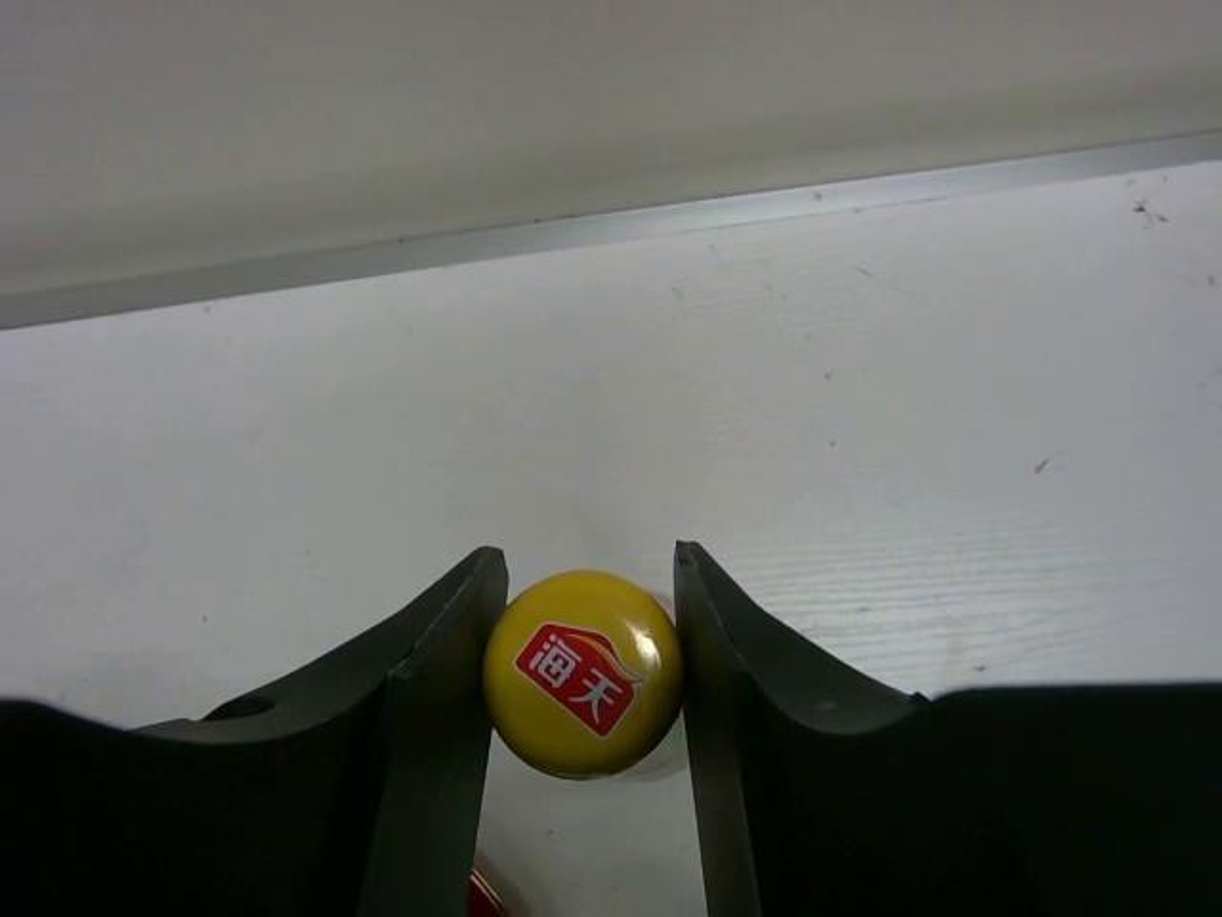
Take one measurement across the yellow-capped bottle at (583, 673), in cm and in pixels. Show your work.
Physical size ≈ 3.2 cm
Opposite edges: (583, 572), (583, 776)
Size in pixels = 776 - 572 = 204 px
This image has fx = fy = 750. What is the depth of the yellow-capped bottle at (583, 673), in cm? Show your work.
Depth = focal length × physical size / size in pixels = 750 × 3.2 / 204 = 11.8 cm
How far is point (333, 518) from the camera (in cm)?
35.0
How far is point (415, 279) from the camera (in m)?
0.387
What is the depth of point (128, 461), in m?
0.374
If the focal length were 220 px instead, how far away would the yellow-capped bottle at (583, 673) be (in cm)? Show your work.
Depth = focal length × physical size / size in pixels = 220 × 3.2 / 204 = 3.5 cm
